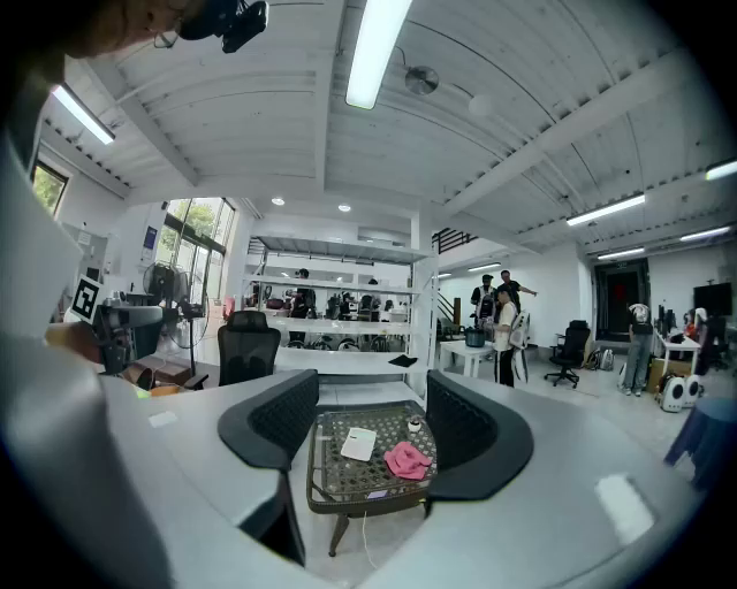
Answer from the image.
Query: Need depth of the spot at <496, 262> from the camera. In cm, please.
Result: About 417 cm
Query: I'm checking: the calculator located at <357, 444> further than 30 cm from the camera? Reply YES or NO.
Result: YES
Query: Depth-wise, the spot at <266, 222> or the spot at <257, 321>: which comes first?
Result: The spot at <257, 321>
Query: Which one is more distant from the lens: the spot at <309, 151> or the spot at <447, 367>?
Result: The spot at <447, 367>
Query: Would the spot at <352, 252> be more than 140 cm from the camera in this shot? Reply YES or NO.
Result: YES
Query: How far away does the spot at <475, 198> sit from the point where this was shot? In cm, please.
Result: About 195 cm
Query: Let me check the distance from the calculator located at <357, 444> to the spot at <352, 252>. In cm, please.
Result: About 176 cm
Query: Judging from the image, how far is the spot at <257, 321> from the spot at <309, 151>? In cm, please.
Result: About 183 cm
